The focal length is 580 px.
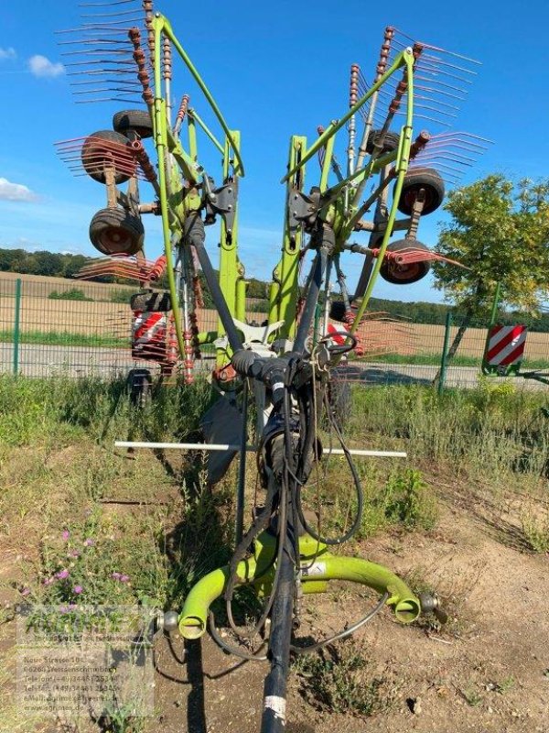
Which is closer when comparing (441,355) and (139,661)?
(139,661)

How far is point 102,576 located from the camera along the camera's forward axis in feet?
10.5

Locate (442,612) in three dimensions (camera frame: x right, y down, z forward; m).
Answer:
(0.81, 1.18, 2.81)

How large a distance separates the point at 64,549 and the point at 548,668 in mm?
2731

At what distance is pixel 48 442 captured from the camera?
5.12 metres

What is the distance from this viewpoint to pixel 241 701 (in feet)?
8.30

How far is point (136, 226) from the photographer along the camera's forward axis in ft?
12.9

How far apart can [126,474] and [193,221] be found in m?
2.13

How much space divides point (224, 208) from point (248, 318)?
1.92 m

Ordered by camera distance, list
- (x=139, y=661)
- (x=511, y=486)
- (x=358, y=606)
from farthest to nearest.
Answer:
1. (x=511, y=486)
2. (x=358, y=606)
3. (x=139, y=661)

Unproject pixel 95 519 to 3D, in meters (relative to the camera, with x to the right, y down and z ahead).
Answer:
(-1.13, 0.96, 3.69)

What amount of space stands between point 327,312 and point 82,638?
8.06ft

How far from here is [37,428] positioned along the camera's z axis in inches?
212

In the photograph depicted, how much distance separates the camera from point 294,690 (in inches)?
103

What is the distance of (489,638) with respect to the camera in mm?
3150

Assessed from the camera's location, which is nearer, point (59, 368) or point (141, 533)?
point (141, 533)

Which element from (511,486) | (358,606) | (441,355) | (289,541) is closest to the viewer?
(289,541)

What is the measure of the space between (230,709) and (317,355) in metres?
1.58

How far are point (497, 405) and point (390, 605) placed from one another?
5395mm

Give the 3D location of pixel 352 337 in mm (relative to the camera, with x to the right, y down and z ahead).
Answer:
(286, -105, 2133)

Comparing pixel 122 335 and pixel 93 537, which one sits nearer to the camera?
pixel 93 537

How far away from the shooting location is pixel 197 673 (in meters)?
2.71

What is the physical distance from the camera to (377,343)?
410 centimetres
